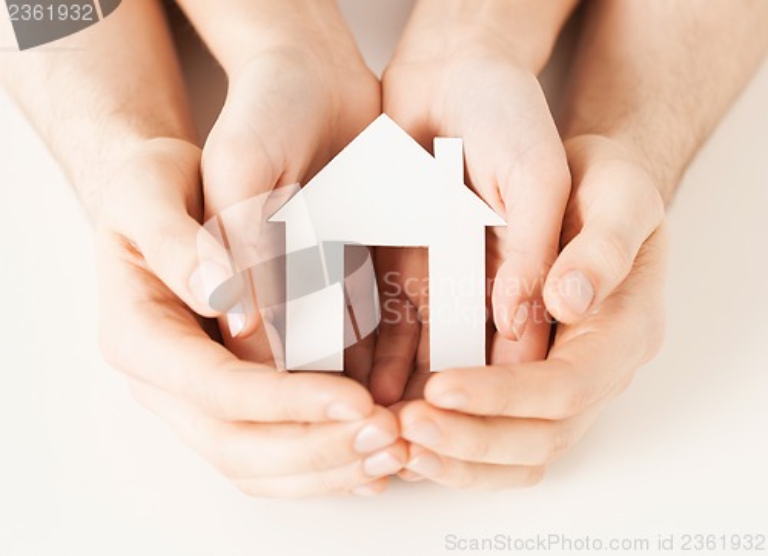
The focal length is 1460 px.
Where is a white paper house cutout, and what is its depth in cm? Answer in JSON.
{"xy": [390, 217], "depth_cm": 60.7}
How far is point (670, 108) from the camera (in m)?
0.757
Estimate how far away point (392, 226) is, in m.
0.606
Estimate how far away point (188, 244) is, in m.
0.563
